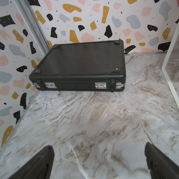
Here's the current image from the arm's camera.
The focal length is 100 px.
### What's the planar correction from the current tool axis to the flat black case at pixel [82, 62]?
Needs 5.6 centimeters to the left and 2.5 centimeters up to point at the flat black case at pixel [82, 62].

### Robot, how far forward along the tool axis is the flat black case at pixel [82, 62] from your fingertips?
26.7 centimeters forward.

